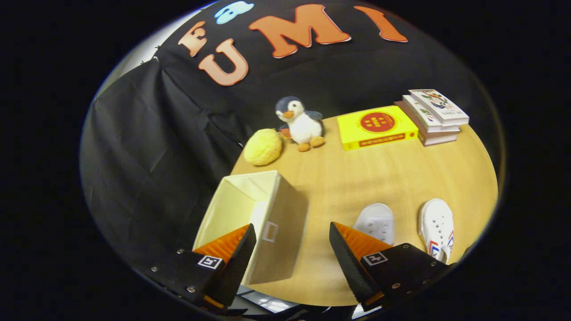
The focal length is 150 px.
Operator: Which way would a fan aimed from the yellow book at the yellow bumpy ball push the air, right or left as seen by the camera?
Robot: left
Operator: Which direction, left or right, is a sideways-moving arm going if it passes over the yellow book before the yellow bumpy ball?
Robot: left
